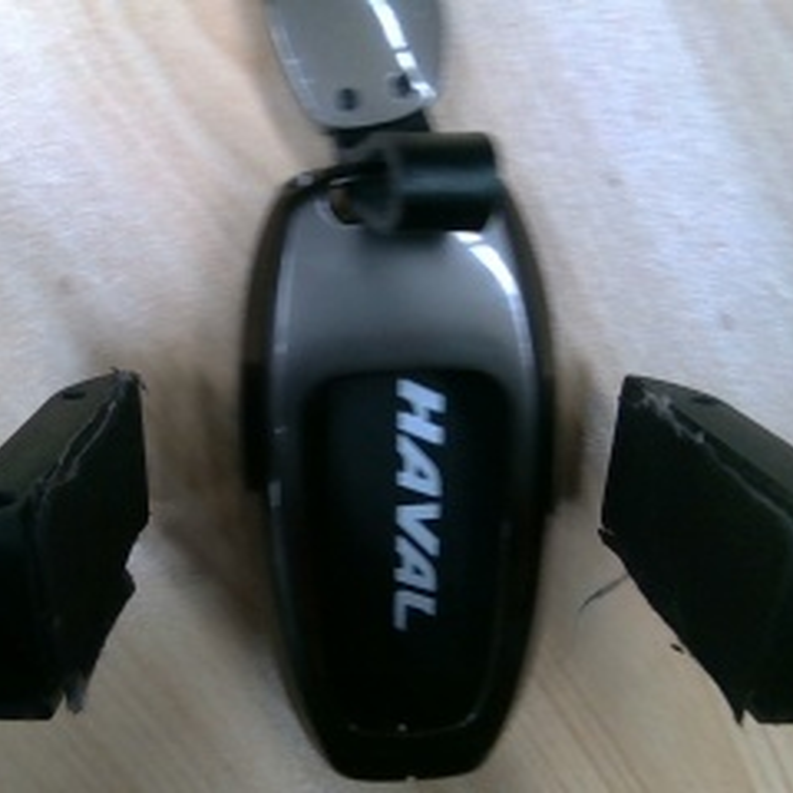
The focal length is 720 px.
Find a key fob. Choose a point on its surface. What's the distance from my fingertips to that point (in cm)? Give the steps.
Where the fingertips would meet: pixel (376, 438), depth ~ 11.2 cm
Key fob: pixel (394, 355), depth ~ 8.6 cm
Forward = object depth - fingertip depth = 8.6 - 11.2 = -2.6 cm
Right of the fingertips ~ 0.0 cm
Down from the fingertips ~ -1.1 cm
Total distance = sqrt(forward**2 + right**2 + down**2) = sqrt((-2.6)**2 + 0.0**2 + (-1.1)**2) = 2.8 cm
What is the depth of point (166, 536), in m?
0.115
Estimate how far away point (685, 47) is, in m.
0.095
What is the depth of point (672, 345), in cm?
10.6
